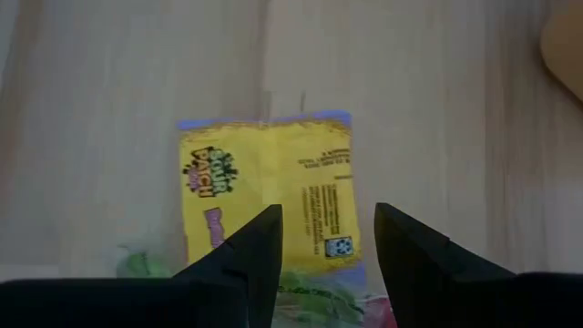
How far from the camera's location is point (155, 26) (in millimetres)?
158

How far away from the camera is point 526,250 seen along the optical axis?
0.135m

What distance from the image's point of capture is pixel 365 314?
0.131 metres

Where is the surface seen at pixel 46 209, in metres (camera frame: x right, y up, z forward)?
(-0.121, -0.021, 0.144)

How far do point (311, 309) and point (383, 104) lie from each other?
0.101 metres

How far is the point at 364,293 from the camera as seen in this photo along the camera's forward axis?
0.439 ft

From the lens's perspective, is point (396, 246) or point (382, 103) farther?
point (382, 103)

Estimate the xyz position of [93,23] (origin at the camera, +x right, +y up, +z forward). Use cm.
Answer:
(-10.9, 7.7, 15.9)

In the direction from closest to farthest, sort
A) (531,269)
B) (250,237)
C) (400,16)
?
(250,237) → (531,269) → (400,16)

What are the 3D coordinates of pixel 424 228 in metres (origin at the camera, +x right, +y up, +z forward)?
(0.036, -0.017, 0.082)

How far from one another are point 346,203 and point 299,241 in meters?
0.027

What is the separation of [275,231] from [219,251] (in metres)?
0.021

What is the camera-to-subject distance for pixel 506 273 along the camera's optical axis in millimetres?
59

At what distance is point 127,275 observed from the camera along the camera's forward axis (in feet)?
0.449

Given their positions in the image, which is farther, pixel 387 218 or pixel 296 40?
pixel 296 40

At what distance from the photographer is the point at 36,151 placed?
0.487 feet

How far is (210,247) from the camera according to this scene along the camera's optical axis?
13.0 centimetres

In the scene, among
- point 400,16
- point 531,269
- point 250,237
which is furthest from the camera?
point 400,16

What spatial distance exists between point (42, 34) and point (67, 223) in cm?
10.4

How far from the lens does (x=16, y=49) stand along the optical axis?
0.157 meters

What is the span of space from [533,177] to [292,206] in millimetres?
116

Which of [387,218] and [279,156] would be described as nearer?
[387,218]

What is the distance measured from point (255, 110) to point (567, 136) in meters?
0.153
